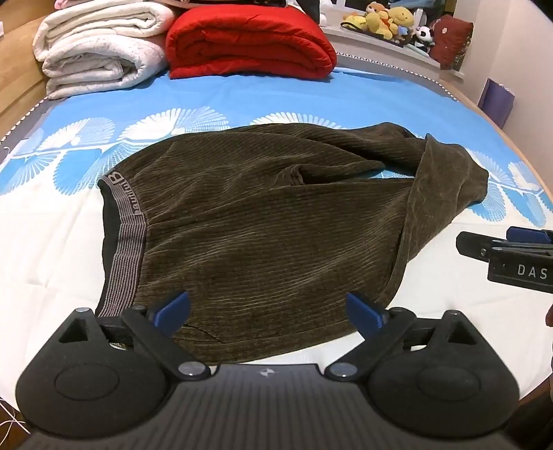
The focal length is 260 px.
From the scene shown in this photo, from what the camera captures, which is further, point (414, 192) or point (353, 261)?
point (414, 192)

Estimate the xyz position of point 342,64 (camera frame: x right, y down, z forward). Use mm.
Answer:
(335, -765, 980)

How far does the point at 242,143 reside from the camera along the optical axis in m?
0.469

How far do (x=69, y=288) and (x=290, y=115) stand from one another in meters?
0.595

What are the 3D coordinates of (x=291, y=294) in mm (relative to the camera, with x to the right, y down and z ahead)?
(26, 76, 302)

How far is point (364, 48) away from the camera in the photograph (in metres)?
1.083

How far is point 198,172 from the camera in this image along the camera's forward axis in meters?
0.430

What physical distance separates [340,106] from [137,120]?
564 mm

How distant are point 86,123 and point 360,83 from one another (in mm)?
962

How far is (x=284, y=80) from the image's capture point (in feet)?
2.527

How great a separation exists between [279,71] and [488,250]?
860 mm

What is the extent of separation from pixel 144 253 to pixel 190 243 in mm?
66

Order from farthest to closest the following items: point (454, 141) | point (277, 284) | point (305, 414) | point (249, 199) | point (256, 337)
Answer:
point (454, 141), point (249, 199), point (277, 284), point (256, 337), point (305, 414)

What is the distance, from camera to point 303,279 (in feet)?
1.047

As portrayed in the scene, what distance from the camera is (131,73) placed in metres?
0.668

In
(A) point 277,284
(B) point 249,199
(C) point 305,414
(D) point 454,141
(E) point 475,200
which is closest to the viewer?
(C) point 305,414

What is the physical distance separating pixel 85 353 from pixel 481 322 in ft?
1.538

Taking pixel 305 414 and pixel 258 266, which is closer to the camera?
pixel 305 414

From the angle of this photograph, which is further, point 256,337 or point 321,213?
point 321,213

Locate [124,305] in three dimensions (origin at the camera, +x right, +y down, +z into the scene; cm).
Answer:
(-17.3, 9.0, 26.2)

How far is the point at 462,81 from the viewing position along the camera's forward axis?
3.590ft

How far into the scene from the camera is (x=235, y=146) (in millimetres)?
467

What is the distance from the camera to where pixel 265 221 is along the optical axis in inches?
14.57
